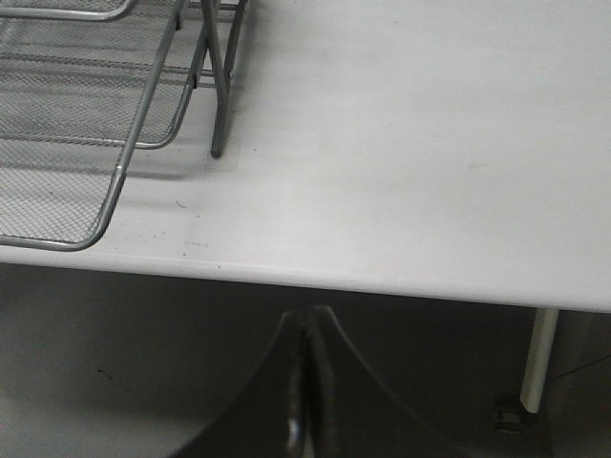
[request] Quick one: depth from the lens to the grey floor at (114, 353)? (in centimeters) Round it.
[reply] Looks like 111 cm.
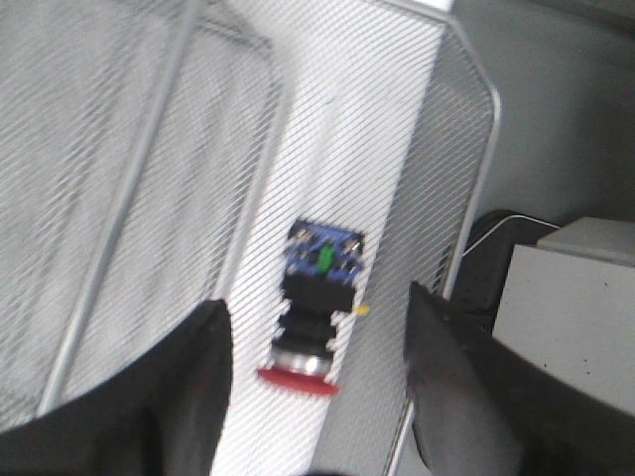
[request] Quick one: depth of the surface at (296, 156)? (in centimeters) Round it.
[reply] Looks like 34 cm.
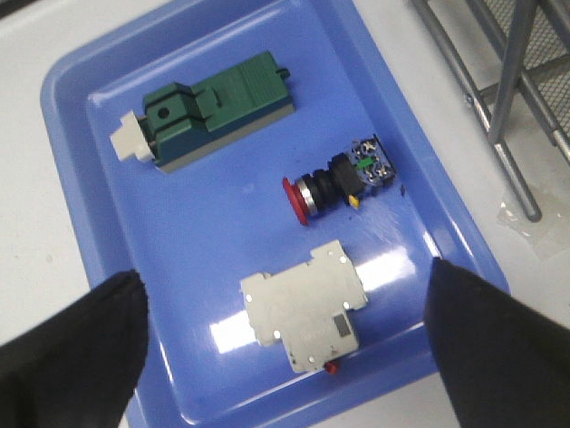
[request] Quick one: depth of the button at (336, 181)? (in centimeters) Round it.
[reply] Looks like 31 cm.
